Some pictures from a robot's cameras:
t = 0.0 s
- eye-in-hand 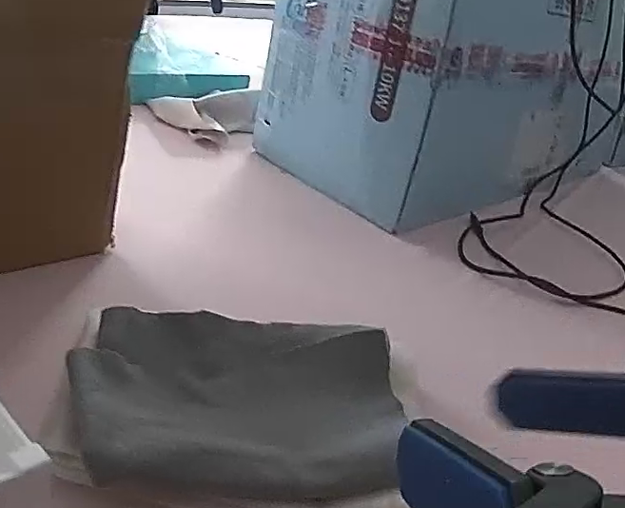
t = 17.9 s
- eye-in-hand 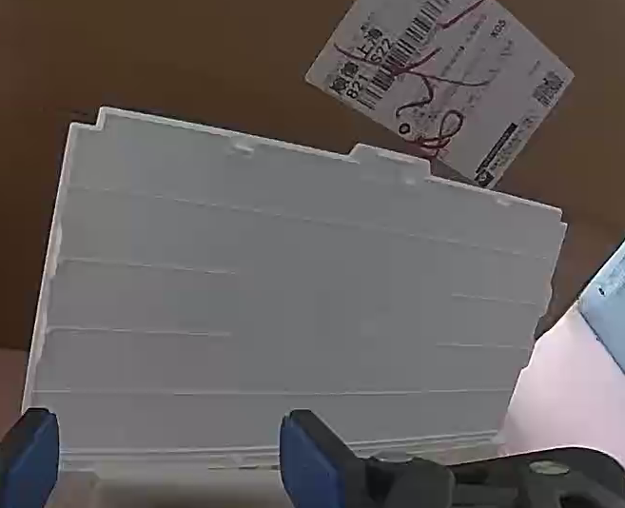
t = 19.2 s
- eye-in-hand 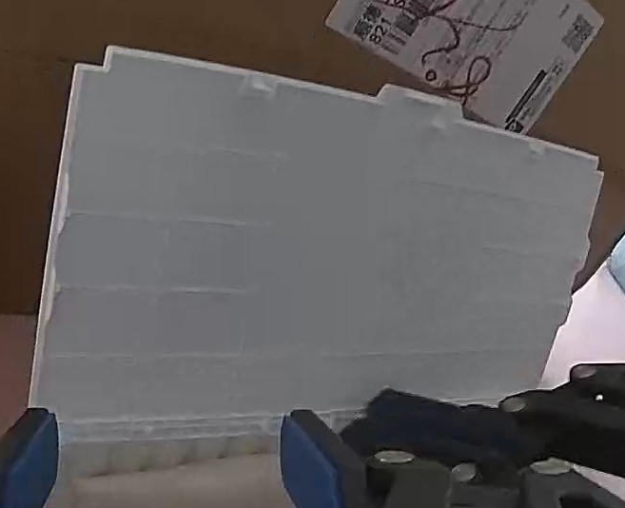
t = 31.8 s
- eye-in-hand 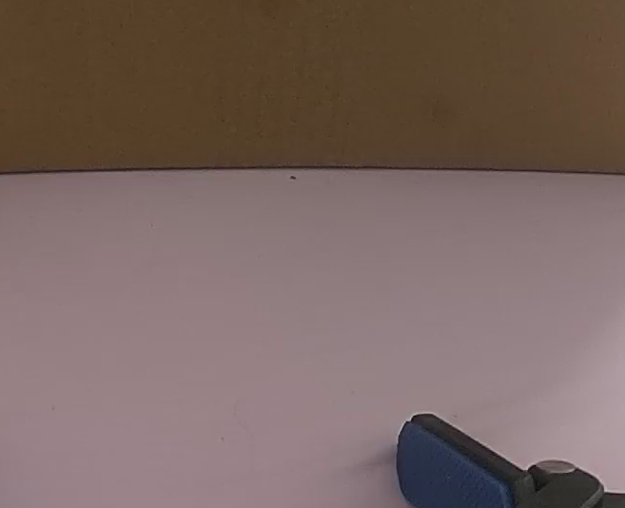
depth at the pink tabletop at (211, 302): 19 cm
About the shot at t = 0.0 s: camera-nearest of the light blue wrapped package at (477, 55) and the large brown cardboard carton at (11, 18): the large brown cardboard carton
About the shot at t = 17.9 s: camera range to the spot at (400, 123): 32 cm
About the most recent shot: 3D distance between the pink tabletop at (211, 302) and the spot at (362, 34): 10 cm
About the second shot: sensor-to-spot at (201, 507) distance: 23 cm
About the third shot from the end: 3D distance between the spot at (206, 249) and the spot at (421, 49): 15 cm
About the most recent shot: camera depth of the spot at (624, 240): 25 cm
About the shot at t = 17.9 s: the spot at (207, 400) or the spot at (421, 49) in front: the spot at (207, 400)
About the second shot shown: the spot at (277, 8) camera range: 26 cm
